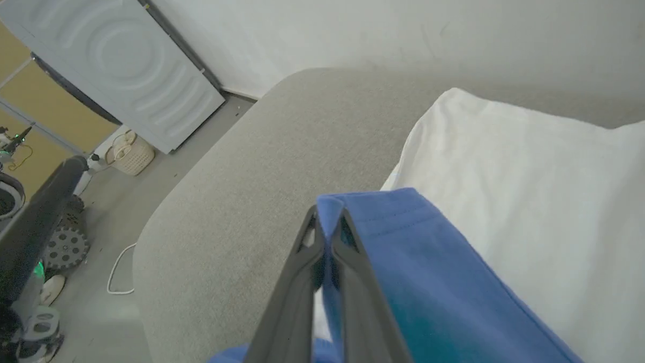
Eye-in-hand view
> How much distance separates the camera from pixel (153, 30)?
1100mm.
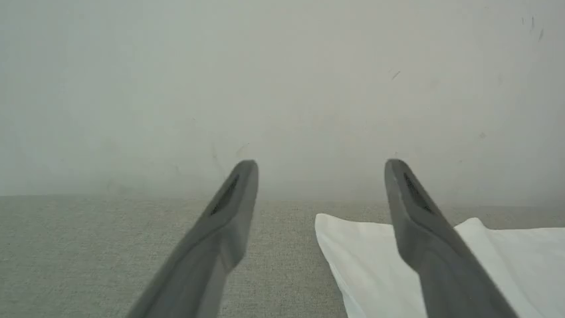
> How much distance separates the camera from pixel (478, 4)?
338mm.
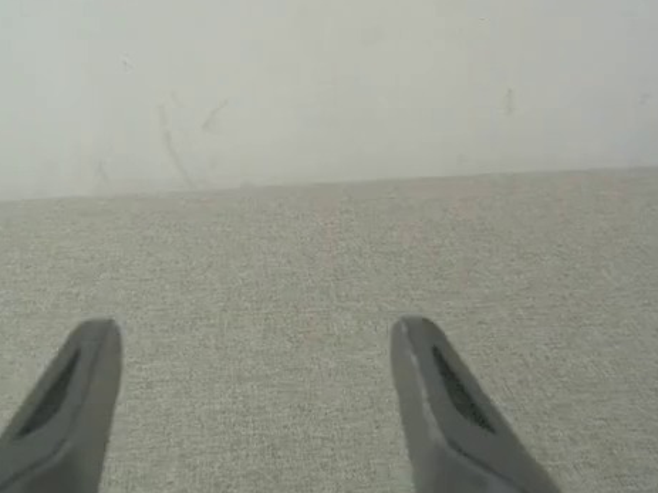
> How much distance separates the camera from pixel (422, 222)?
359mm.
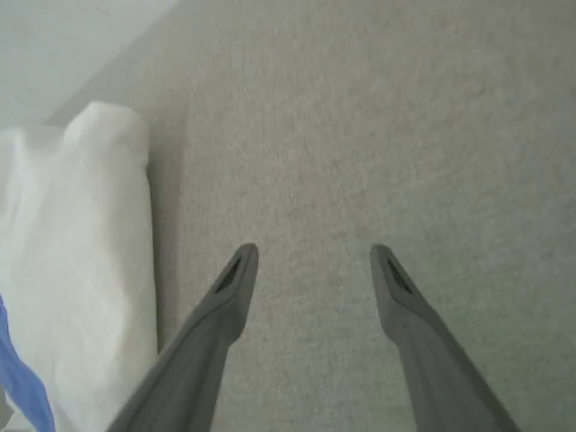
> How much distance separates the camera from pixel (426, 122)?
126mm.
